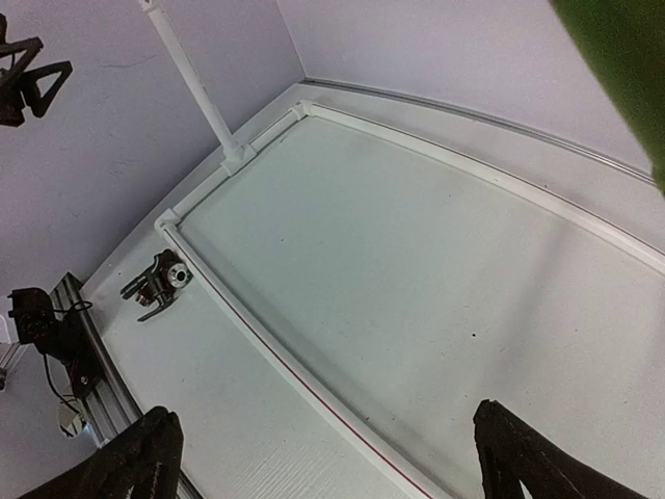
* **point 140,42 z distance from camera (metres):** 0.54
* **camera proximity point 309,297 vs point 461,389:** point 461,389
* **range to point 513,241 (metres):** 0.42
